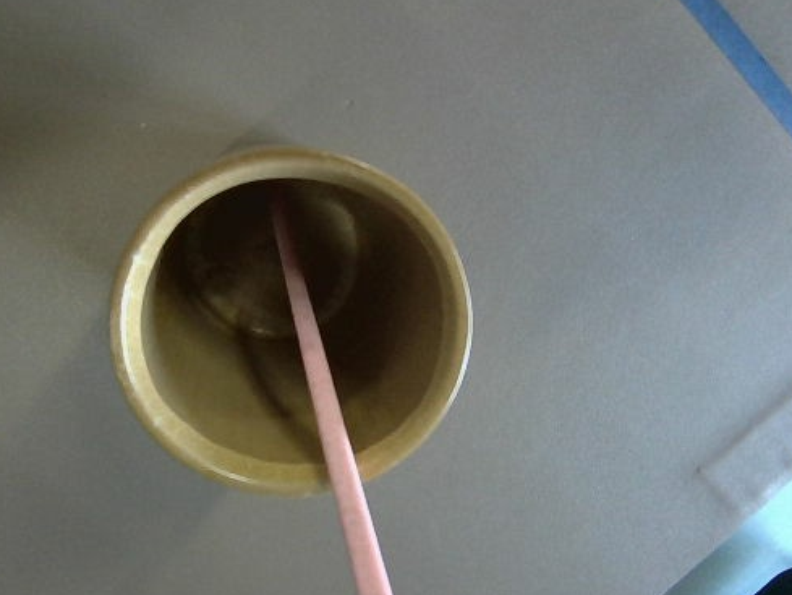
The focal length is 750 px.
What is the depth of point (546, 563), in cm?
33.5
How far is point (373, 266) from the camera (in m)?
0.275
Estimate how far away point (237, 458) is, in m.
0.178
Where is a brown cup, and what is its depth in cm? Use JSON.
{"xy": [368, 248], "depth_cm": 27.8}
